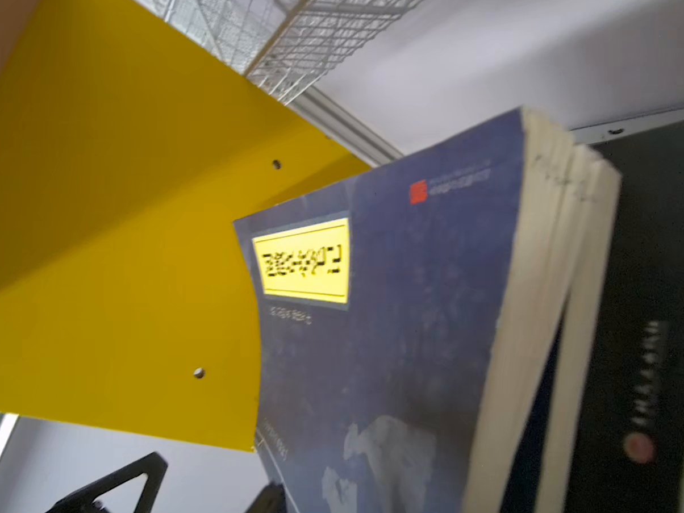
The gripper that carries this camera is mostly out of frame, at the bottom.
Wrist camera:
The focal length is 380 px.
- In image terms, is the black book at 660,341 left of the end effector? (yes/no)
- No.
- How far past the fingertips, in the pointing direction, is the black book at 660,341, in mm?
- Counting only the direction the gripper points, the black book at 660,341 is ahead of the jaw tips by 15mm.
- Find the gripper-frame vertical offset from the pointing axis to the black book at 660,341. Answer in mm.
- For the arm to point straight at the black book at 660,341, its up/down shift in the tool frame is 34mm up.
